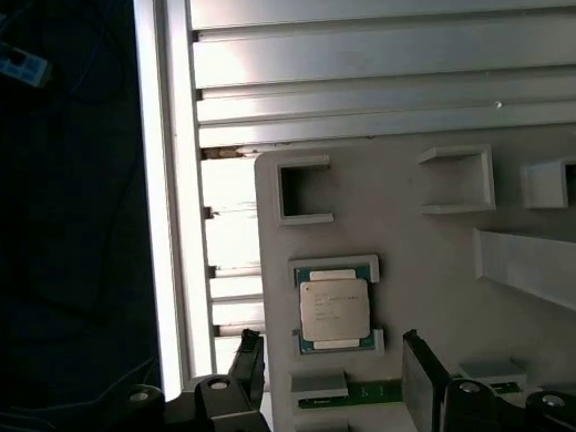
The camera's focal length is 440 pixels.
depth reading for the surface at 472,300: 0.286 metres
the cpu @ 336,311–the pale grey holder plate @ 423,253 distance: 0.070 metres
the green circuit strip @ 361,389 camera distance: 0.280 metres
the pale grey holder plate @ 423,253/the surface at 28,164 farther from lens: the surface at 28,164
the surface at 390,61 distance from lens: 0.289 metres
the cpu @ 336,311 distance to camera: 0.274 metres
